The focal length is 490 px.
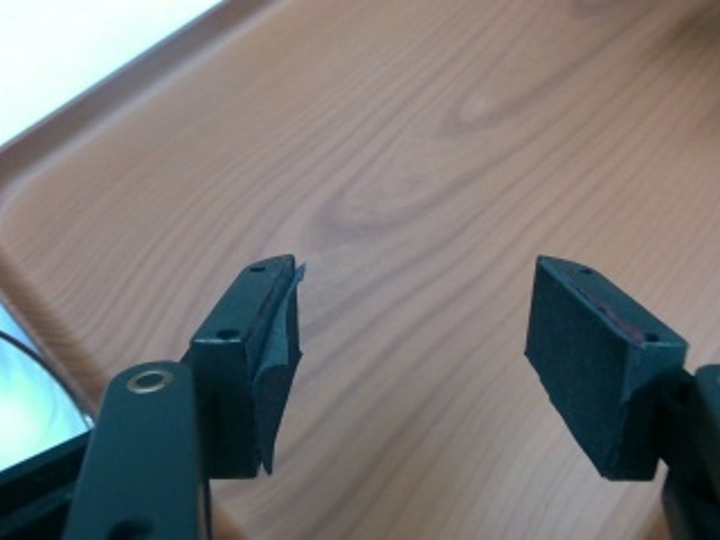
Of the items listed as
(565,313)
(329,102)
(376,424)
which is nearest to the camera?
(565,313)

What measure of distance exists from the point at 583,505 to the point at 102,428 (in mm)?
141

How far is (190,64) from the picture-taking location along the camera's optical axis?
0.23 metres

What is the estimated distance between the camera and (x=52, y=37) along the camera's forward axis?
23.8cm

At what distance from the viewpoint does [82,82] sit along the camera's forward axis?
225mm

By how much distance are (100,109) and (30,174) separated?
0.04 m

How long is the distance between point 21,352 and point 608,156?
0.726ft

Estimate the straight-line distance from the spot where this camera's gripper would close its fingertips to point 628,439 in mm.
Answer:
53

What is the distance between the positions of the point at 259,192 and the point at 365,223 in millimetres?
45

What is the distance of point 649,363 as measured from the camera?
70 mm

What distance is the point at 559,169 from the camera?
0.646 ft

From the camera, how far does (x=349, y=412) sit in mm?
158

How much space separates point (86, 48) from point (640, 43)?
263 mm

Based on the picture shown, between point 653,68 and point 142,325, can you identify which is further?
point 653,68

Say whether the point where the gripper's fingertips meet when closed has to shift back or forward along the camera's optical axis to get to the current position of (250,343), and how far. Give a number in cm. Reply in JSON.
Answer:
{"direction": "back", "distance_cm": 3.9}

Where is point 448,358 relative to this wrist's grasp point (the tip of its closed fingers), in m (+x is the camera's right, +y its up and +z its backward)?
(0.018, -0.023, -0.052)

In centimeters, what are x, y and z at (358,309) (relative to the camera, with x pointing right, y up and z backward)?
(0.0, -1.4, -17.3)

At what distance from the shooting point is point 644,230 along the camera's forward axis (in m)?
0.18

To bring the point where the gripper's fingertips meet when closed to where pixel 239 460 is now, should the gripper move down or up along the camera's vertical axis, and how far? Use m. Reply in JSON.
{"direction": "down", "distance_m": 0.022}

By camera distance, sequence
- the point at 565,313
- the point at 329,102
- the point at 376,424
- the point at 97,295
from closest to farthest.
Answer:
the point at 565,313 < the point at 376,424 < the point at 97,295 < the point at 329,102

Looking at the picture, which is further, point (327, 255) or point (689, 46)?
point (689, 46)

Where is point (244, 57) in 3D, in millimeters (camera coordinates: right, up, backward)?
(-54, 99, -227)

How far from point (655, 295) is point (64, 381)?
195 millimetres

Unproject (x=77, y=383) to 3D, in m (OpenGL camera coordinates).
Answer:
(-0.090, -0.036, -0.156)

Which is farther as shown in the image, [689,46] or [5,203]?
[689,46]

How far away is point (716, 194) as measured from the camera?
0.626 ft

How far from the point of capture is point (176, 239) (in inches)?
7.36
